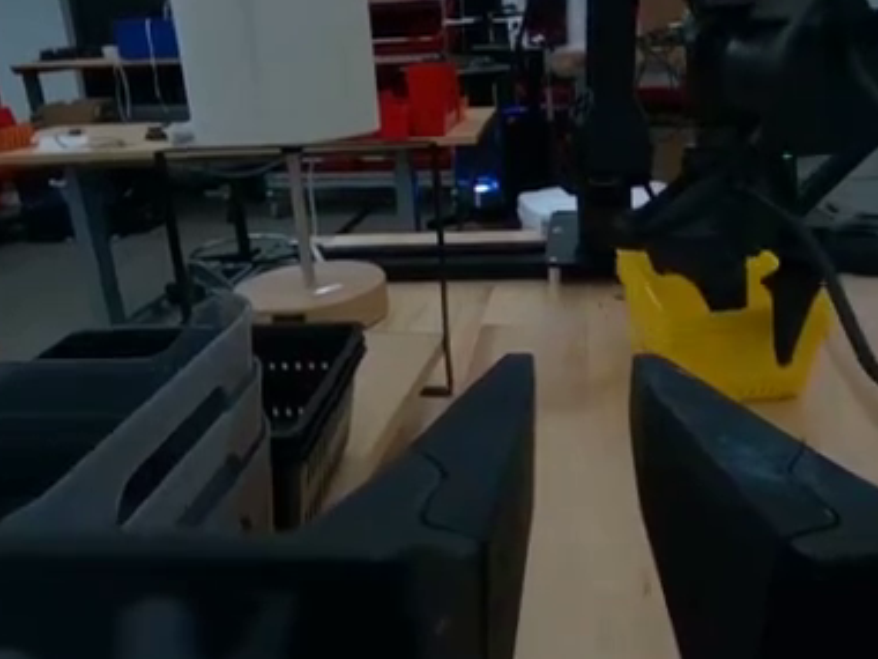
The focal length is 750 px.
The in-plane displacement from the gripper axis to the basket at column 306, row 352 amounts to 12.6 centimeters to the left and 12.2 centimeters down.
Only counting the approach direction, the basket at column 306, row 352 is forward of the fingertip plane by 25.5 centimeters.
